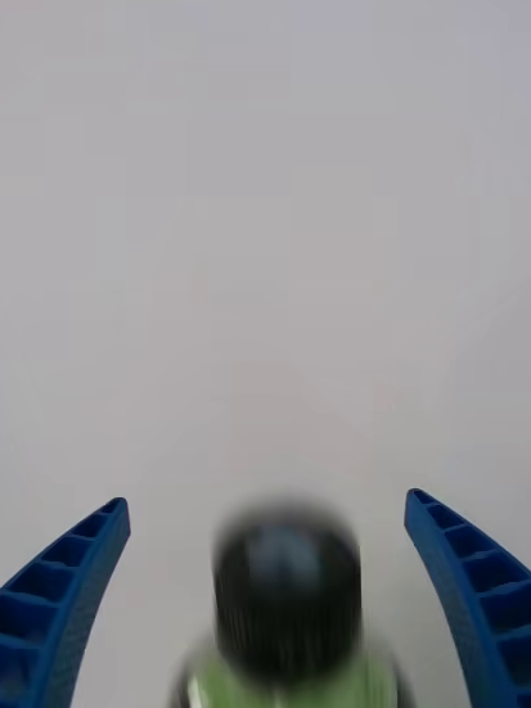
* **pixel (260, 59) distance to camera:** 10.1 in
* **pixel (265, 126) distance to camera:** 10.2 in
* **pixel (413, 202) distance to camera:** 9.3 in
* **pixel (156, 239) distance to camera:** 11.4 in
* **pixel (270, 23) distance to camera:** 10.0 in
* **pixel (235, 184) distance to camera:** 10.6 in
